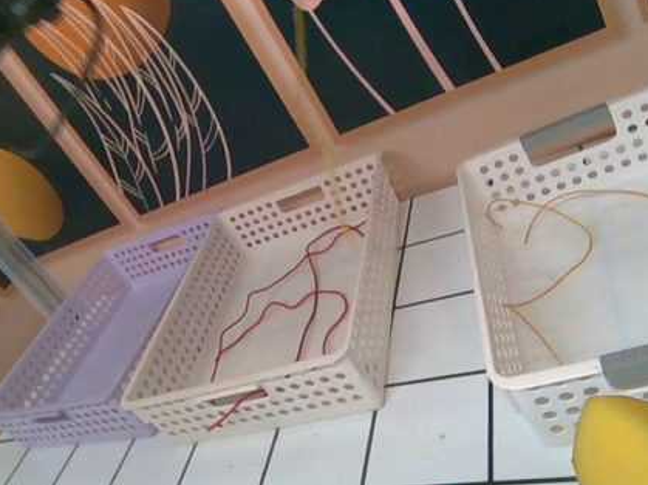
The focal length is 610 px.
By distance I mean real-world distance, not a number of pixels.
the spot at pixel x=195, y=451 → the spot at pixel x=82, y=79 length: 481 mm
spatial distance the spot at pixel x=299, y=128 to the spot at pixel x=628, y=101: 366 mm
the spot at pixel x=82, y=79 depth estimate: 754 mm
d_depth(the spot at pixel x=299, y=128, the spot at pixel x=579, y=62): 112 mm
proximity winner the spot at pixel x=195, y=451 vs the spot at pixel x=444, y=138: the spot at pixel x=195, y=451
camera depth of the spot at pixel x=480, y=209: 628 mm
